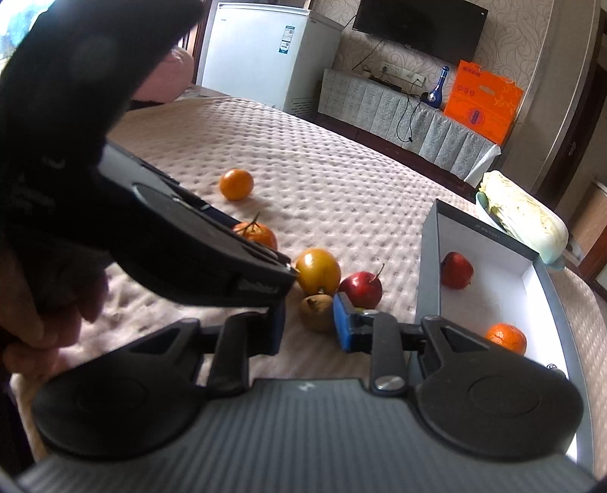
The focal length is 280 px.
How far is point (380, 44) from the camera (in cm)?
177.0
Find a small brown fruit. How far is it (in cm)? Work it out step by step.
Location: (316, 313)
Opposite edges: (315, 294), (316, 333)
Span in pixels = sqrt((316 - 315)^2 + (333 - 294)^2) = 39 px
Physical span ≈ 2.6 cm
Distance = focal length * physical span / span in pixels = 280 * 2.6 / 39 = 18.7 cm
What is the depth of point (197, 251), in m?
0.07
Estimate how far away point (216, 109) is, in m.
0.50
